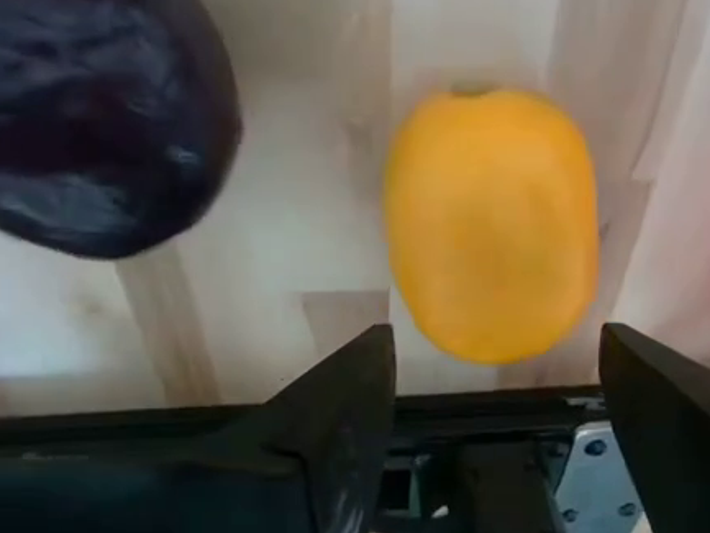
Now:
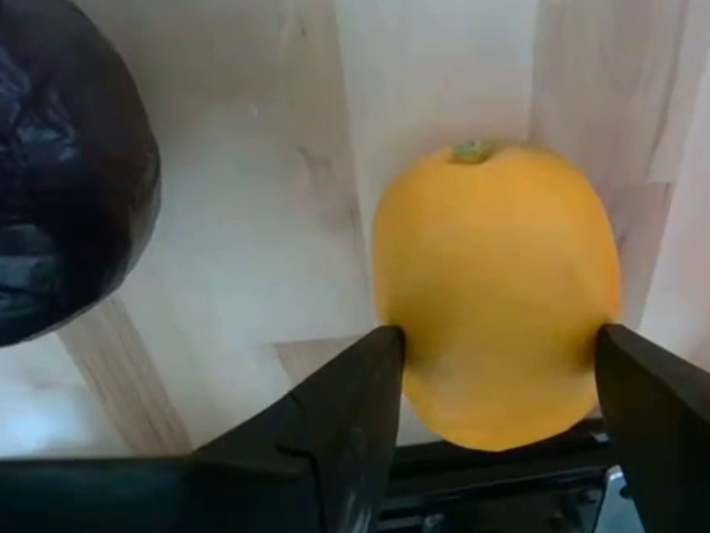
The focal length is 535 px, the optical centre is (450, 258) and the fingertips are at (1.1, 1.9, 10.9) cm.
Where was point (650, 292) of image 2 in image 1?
[625, 277]
